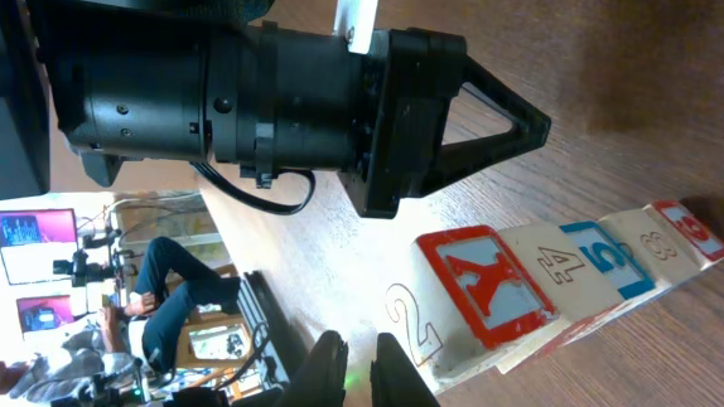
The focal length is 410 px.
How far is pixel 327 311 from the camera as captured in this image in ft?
1.40

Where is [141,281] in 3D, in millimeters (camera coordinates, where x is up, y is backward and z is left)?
(-311, -1607, 875)

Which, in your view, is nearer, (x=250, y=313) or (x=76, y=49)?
(x=76, y=49)

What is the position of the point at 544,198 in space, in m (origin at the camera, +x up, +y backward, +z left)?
(0.003, -0.229, -0.102)

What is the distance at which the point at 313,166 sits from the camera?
0.558ft

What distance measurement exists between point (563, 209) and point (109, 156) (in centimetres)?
21.9

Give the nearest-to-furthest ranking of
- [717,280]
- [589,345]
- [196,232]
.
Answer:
[717,280] → [589,345] → [196,232]

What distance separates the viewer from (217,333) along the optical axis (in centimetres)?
179.7

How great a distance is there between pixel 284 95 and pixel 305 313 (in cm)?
36.2

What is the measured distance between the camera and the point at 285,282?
19.79 inches

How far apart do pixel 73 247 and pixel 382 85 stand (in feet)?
7.85

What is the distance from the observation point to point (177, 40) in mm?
140

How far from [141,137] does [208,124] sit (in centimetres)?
2.4

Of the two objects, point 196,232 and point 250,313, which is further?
point 196,232

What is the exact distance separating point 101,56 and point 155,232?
204.5cm

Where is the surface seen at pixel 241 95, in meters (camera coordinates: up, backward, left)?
(0.038, -0.143, 0.043)

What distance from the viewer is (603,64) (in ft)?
0.66

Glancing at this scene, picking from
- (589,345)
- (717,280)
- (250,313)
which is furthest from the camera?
(250,313)

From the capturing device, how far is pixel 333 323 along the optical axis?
1.376 ft

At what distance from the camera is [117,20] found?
13.6cm

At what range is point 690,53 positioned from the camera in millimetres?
174

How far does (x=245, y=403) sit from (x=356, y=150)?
0.37m
